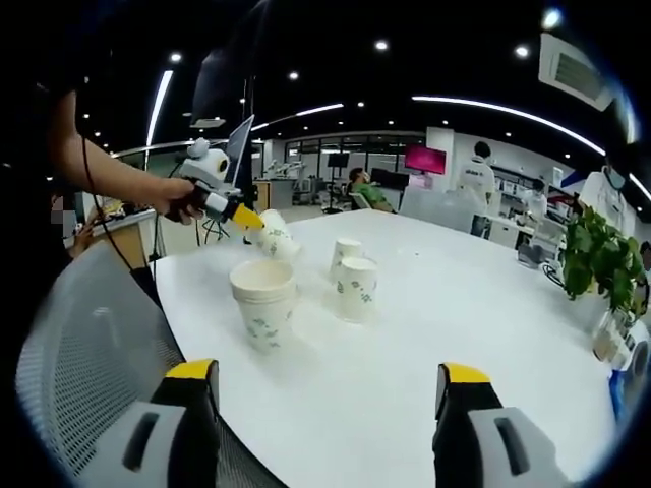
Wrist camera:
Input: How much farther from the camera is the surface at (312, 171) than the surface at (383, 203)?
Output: Around 3.12 metres
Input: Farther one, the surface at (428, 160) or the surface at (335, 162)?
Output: The surface at (335, 162)
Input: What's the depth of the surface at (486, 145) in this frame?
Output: Around 1.62 metres
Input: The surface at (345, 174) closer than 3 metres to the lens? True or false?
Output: False
